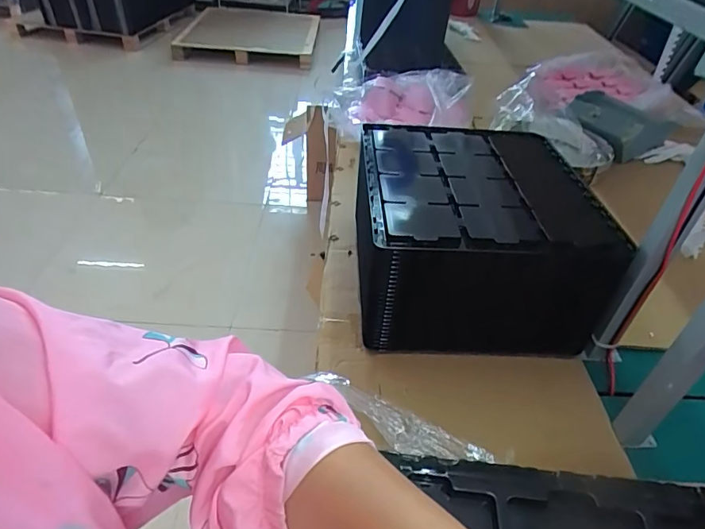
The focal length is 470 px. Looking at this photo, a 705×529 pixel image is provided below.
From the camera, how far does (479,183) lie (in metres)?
0.723

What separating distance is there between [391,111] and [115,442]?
53.97 inches

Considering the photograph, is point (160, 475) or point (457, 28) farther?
point (457, 28)

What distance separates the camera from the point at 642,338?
2.564ft

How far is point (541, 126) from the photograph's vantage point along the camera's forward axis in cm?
120.6

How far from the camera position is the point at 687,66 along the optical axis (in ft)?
5.043

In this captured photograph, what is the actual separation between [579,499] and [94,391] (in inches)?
13.01

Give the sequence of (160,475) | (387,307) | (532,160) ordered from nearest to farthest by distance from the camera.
1. (160,475)
2. (387,307)
3. (532,160)

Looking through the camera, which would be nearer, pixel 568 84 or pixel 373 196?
pixel 373 196

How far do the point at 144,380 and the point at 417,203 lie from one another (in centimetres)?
50.4

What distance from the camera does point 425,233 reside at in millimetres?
595

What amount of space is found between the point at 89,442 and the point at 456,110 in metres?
1.332

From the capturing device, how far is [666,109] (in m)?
1.511

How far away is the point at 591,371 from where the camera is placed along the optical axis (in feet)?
2.357

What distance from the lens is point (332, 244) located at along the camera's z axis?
2.920ft

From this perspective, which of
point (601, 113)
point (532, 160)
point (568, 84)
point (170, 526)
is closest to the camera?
point (532, 160)

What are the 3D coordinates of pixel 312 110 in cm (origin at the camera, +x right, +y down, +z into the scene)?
(-16.9, -65.0, 198.1)

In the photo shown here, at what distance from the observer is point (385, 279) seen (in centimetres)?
60.5

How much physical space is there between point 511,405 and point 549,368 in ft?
0.276

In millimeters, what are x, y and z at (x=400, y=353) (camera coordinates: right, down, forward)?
(72, 132, 692)

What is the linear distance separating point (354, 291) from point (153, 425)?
59.6 cm

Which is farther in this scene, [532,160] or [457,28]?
[457,28]

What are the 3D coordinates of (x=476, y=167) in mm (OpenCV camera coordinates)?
(202, -156, 755)
